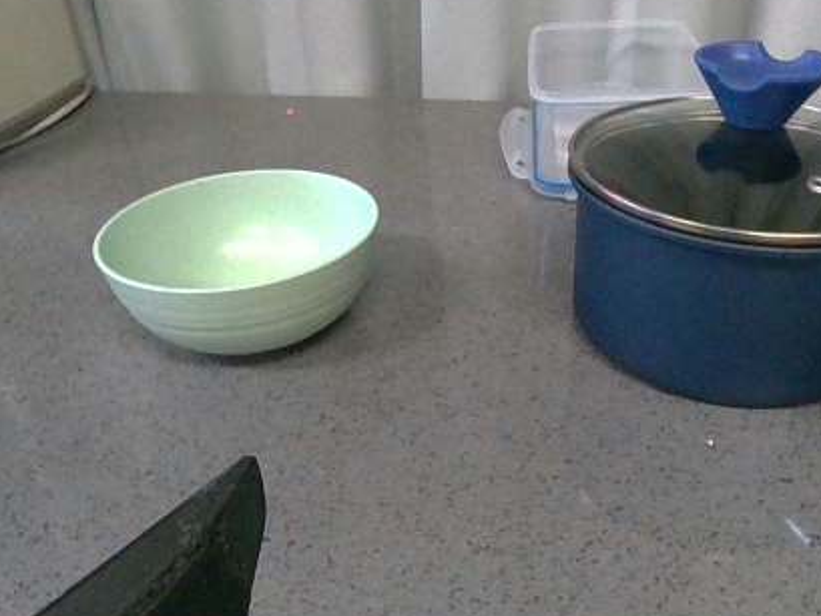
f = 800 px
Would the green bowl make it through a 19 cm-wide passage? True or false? True
